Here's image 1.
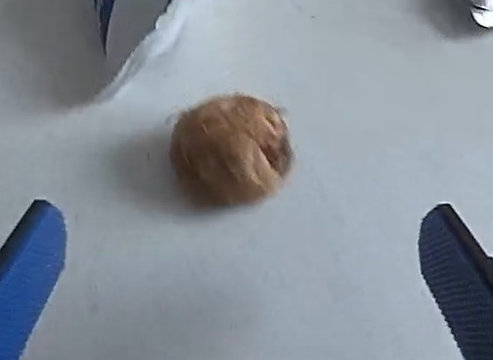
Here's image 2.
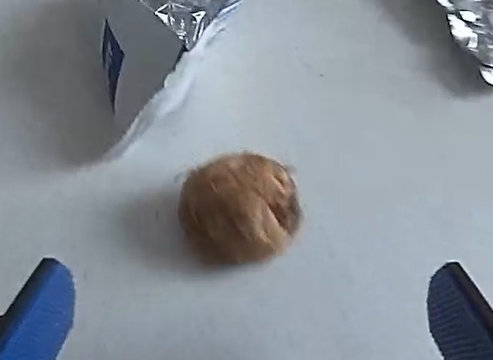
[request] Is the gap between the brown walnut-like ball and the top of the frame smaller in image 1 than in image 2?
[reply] yes
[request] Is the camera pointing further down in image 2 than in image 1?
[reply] no
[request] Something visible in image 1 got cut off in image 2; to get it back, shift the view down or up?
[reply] down
